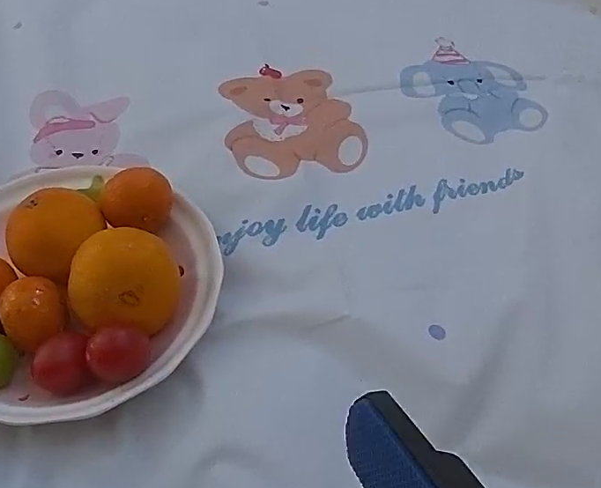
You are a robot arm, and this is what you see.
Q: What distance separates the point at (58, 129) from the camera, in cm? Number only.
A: 40.8
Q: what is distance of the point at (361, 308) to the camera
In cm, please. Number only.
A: 30.1
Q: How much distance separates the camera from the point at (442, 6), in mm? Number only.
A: 551
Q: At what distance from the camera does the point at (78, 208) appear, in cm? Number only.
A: 30.4
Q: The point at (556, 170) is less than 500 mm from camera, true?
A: yes
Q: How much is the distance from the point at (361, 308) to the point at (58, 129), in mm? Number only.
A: 286
